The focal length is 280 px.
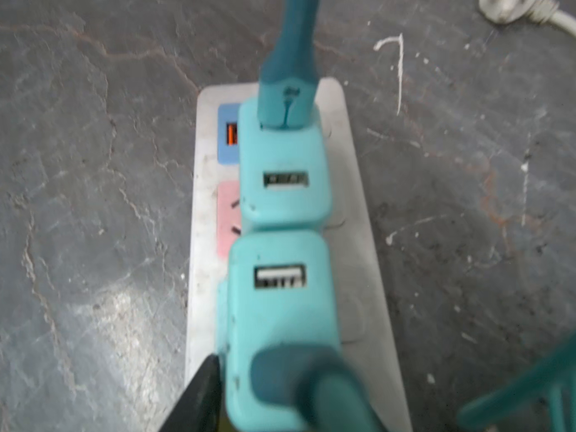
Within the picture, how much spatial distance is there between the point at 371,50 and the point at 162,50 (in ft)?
0.493

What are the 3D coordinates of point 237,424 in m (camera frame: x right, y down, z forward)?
(-0.012, 0.044, 0.064)

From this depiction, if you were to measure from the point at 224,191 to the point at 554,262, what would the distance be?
0.169 meters

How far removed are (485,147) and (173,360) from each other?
0.204m

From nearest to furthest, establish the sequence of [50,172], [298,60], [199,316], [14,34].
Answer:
[298,60] < [199,316] < [50,172] < [14,34]

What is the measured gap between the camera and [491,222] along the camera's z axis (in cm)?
15.8

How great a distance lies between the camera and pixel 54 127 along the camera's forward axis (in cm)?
16.9

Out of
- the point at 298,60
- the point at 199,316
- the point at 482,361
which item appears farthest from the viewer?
the point at 482,361

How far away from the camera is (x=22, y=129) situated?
168mm

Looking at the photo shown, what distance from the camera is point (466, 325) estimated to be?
139 millimetres

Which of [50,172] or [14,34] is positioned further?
[14,34]

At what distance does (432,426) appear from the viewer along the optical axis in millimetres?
124

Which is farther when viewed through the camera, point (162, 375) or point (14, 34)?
point (14, 34)

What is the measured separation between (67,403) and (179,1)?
256 millimetres

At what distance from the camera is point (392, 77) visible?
0.629ft

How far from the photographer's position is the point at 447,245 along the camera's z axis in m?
0.152

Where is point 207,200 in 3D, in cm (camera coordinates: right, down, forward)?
(-3.8, -0.7, 12.6)

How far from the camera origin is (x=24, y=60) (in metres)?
0.188

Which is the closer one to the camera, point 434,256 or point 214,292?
point 214,292

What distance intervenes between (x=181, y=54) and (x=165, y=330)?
0.172 metres

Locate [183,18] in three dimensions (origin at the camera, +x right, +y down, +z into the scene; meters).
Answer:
(-0.081, -0.143, 0.207)

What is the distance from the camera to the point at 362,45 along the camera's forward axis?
20.1 cm

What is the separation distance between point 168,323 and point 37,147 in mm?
135
